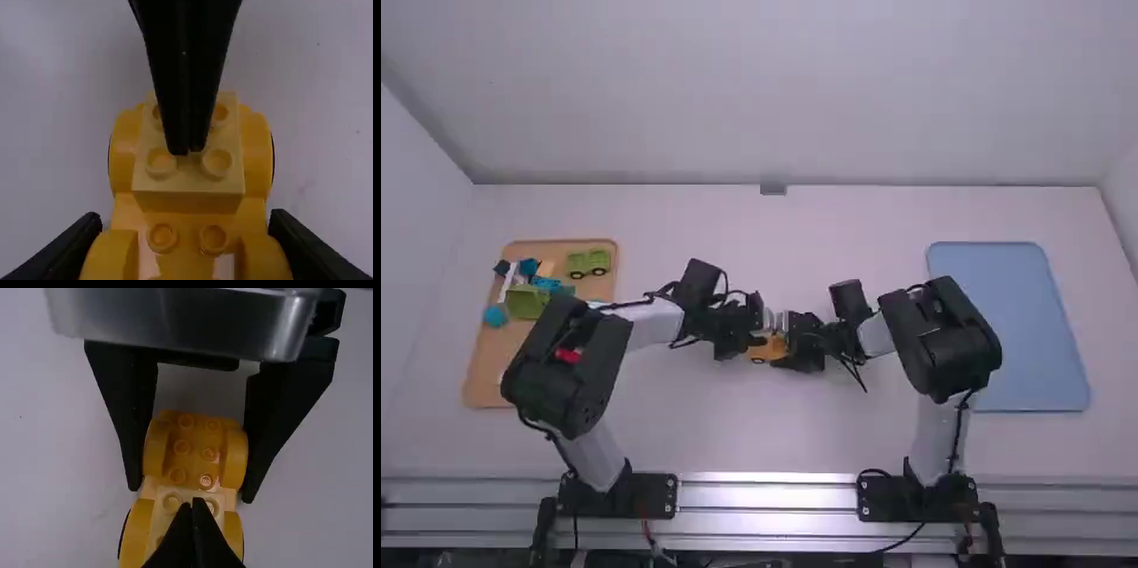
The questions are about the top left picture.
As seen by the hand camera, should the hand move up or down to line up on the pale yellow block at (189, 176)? up
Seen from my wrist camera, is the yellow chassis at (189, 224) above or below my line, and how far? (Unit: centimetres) 1.1 up
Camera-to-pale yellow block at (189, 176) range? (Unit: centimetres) 7.2
